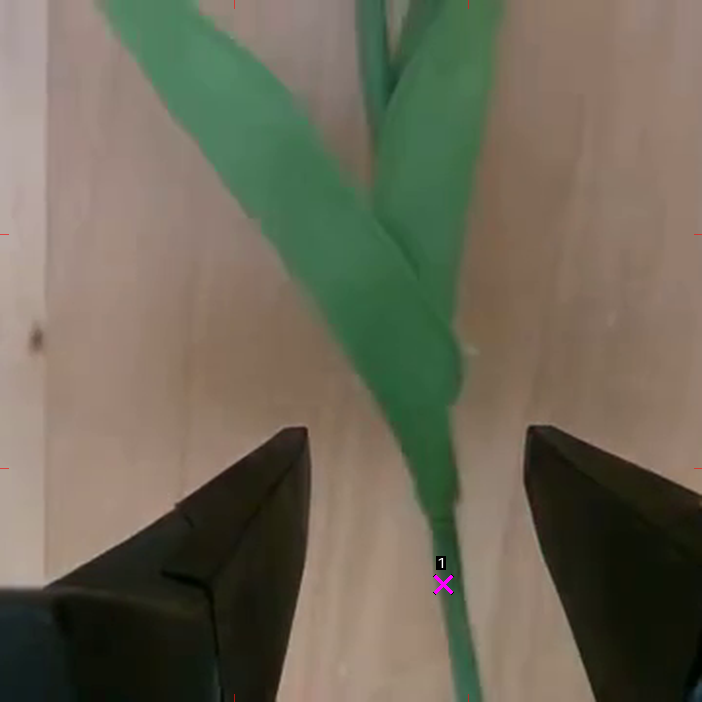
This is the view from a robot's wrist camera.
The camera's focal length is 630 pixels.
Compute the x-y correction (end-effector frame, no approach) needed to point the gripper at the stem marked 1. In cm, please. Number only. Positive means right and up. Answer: (0.7, -3.1)
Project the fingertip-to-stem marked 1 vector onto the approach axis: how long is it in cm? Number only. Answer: 0.7
